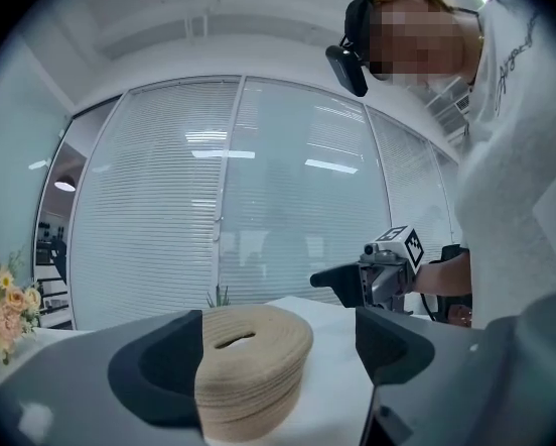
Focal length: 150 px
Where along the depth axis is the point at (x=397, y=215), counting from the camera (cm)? 93.4cm
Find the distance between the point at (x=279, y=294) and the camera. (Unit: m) 0.707m
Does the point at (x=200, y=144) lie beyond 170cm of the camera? no
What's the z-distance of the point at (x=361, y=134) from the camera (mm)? 1041mm
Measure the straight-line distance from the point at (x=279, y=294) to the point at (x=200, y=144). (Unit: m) 0.947m
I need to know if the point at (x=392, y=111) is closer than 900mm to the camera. no
